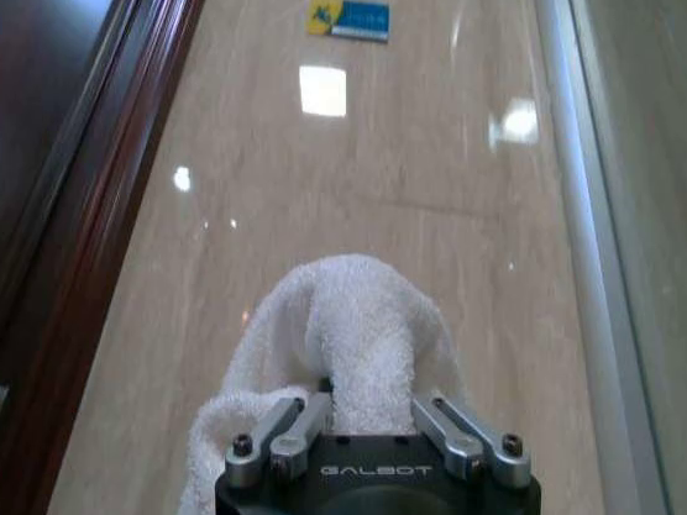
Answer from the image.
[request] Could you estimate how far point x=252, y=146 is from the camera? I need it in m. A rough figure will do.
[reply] Estimated at 0.52 meters.
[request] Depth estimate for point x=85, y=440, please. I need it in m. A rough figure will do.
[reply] 0.39 meters or so.
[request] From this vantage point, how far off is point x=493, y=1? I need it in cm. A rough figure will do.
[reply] Looks like 64 centimeters.
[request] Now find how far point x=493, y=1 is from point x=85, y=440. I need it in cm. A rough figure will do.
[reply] It comes to 70 centimeters.
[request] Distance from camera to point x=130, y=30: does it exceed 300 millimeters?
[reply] yes
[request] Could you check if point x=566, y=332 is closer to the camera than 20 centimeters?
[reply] no
